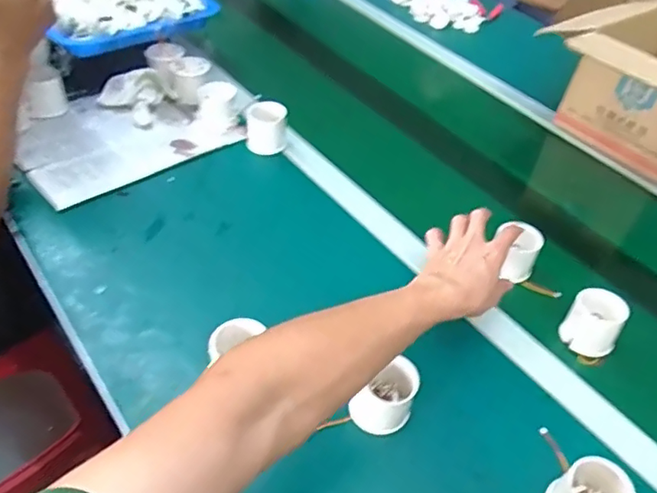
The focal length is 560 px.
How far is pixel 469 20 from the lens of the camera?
114.5 centimetres

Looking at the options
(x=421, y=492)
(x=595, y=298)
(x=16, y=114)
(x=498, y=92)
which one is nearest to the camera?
(x=421, y=492)

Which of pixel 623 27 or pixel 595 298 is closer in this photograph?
pixel 595 298

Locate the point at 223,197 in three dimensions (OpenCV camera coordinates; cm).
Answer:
(-13.0, -6.1, 69.8)

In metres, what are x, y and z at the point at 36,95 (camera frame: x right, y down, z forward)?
(-0.362, -0.187, 0.704)

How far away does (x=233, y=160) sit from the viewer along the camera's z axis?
2.433 ft

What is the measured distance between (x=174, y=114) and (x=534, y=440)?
61.1cm

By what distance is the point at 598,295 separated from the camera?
58.3cm

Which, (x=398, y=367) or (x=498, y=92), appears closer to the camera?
(x=398, y=367)

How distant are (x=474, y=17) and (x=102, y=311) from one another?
0.965 m

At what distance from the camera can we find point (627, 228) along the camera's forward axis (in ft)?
2.870

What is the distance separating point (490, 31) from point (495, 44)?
0.056 metres

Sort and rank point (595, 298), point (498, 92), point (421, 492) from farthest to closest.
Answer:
point (498, 92), point (595, 298), point (421, 492)

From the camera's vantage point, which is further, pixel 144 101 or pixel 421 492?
pixel 144 101

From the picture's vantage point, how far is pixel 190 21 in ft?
2.675

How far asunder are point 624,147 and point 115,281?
747 mm

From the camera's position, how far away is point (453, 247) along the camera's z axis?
1.842ft

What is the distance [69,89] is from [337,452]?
0.627 metres

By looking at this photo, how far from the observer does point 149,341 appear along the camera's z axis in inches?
21.85

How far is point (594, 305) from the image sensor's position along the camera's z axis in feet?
1.913

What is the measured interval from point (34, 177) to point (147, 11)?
0.292 metres

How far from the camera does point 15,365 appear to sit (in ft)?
2.891

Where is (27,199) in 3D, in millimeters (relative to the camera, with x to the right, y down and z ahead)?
(-344, -54, 650)
